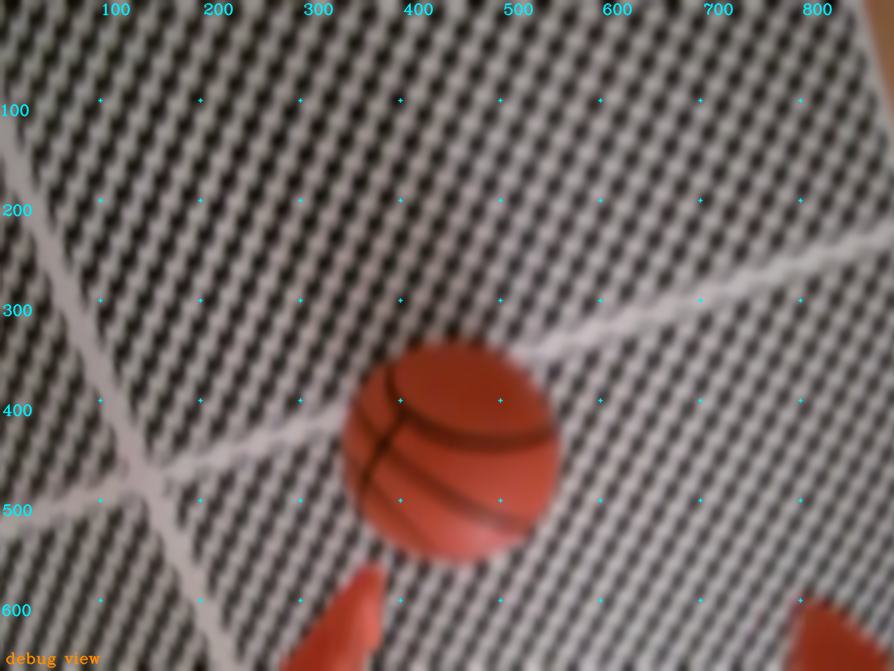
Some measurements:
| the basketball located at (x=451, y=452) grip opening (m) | 0.053 |
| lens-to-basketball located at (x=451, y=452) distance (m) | 0.108 |
